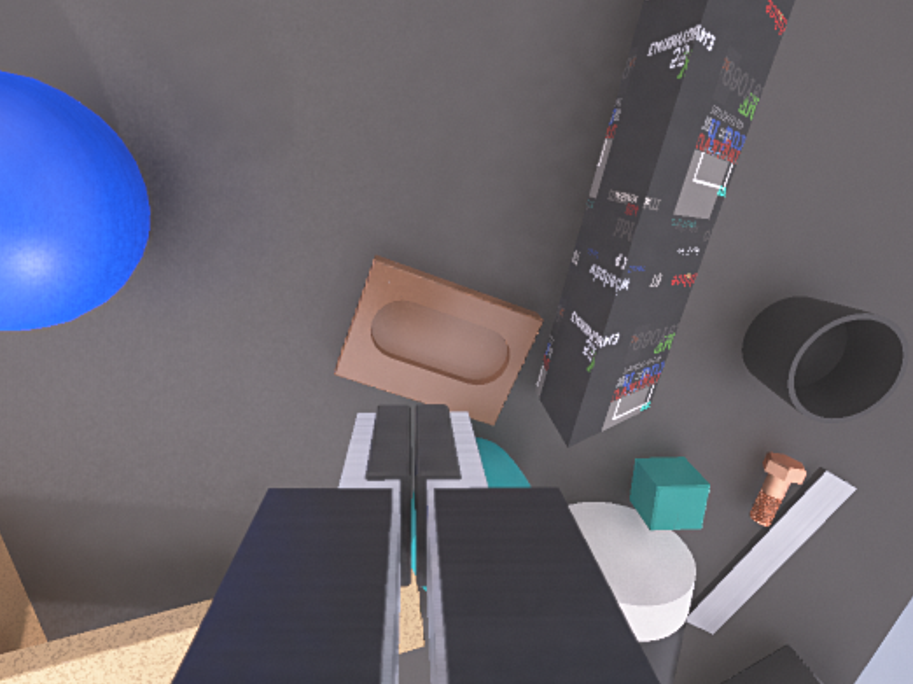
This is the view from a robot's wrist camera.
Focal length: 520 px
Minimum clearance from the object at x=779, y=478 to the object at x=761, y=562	0.008 m
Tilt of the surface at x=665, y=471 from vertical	0°
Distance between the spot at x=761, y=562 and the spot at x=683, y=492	0.073 m
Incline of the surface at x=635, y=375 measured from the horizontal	41°
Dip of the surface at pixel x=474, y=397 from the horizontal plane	0°
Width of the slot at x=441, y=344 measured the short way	0.022 m
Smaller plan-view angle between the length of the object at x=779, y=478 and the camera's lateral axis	78°
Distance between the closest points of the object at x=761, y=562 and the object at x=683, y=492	0.043 m
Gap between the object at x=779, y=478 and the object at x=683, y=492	0.029 m
